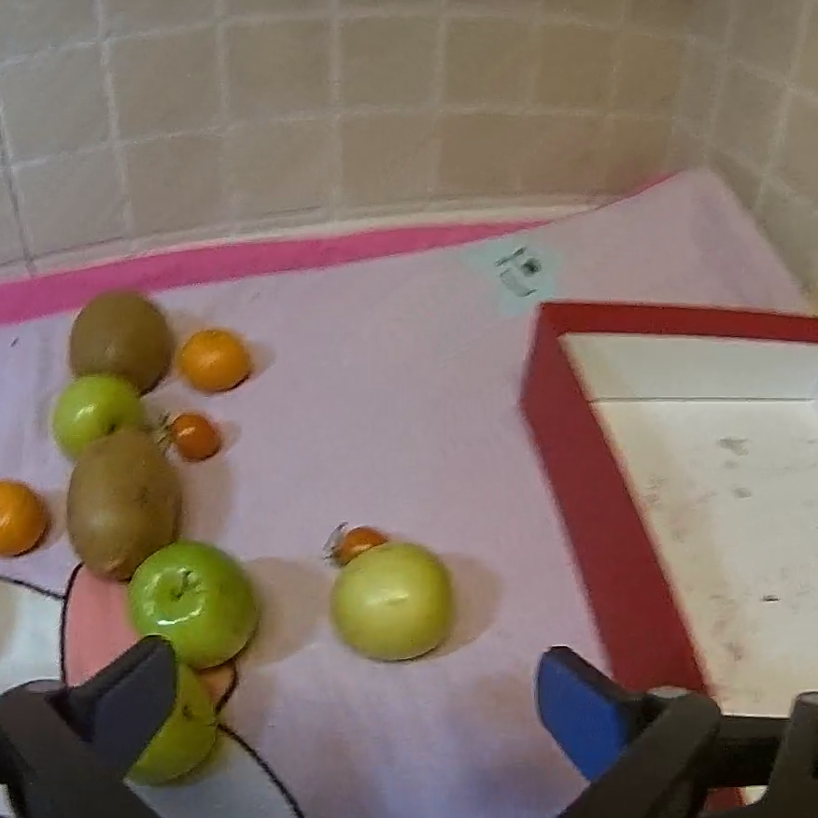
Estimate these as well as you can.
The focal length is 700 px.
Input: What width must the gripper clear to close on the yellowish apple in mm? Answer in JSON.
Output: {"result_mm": 48}
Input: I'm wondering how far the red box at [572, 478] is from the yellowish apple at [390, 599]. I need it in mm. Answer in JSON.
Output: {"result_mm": 108}
